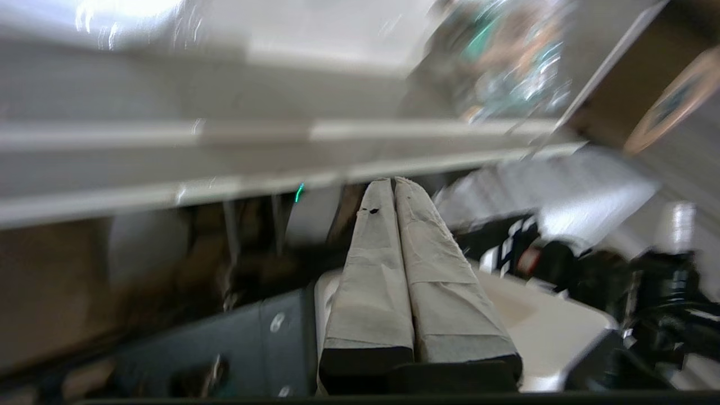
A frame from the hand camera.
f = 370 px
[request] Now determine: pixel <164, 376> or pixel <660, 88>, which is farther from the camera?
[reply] Pixel <660, 88>.
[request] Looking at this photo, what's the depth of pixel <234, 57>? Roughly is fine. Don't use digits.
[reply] Forty-five centimetres.
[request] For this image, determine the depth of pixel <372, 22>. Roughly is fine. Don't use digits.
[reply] Fifty-three centimetres.
